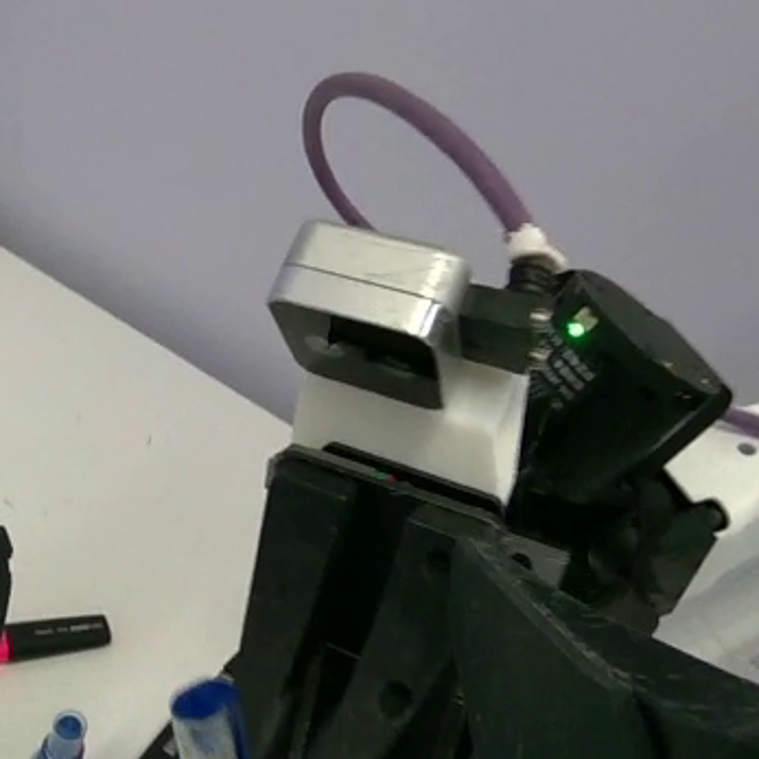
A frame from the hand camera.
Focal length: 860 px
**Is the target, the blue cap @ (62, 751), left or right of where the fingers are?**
left

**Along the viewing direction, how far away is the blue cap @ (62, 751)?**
42.4 centimeters

